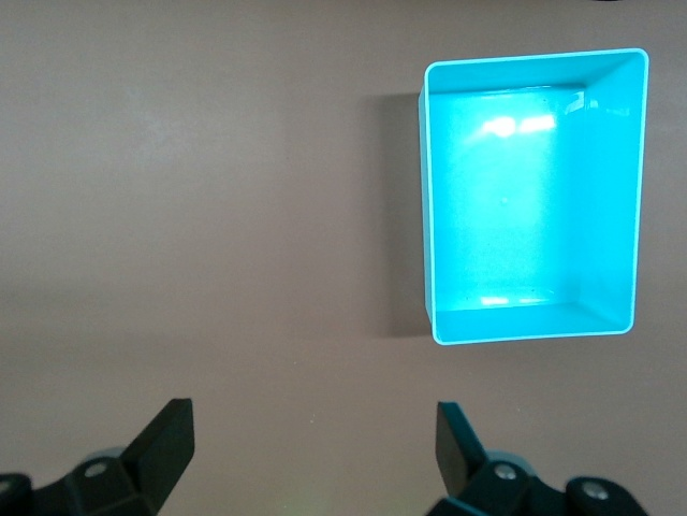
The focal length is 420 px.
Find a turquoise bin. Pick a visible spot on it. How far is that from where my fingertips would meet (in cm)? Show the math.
Where the fingertips would meet: at (318, 411), depth: about 16.4 cm
Turquoise bin: at (532, 139), depth: about 55.9 cm
Ahead = object depth - fingertip depth = 55.9 - 16.4 = 39.5 cm
Right of the fingertips: about 26.3 cm
Down from the fingertips: about -22.3 cm
Straight-line distance = sqrt(ahead^2 + right^2 + down^2) = sqrt(39.5^2 + 26.3^2 + (-22.3)^2) = 52.4 cm
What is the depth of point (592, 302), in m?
0.574
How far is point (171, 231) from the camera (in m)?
0.581
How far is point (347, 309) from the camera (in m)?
0.600
